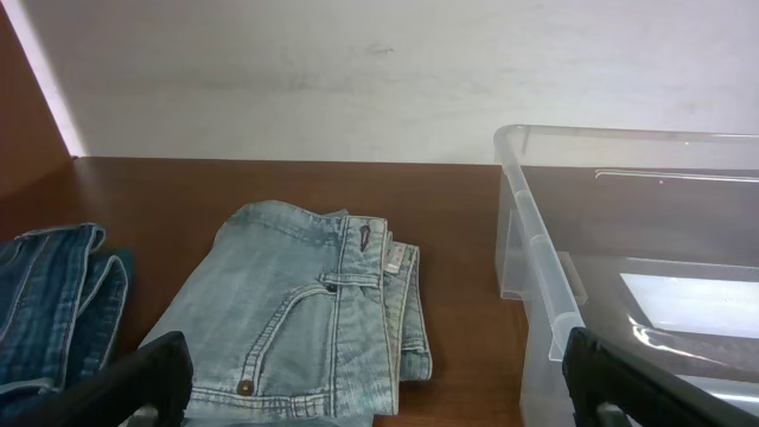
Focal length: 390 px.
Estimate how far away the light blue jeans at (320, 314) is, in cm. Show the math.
True size ≈ 19.6 cm
Edges: (167, 308), (422, 318)
Apparent size = sqrt((422 - 167)^2 + (318 - 308)^2) = 255 px
Depth = focal length * true size / apparent size = 390 * 19.6 / 255 = 30.0 cm
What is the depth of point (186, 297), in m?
0.30
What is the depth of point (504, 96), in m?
0.57
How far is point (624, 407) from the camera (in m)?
0.07
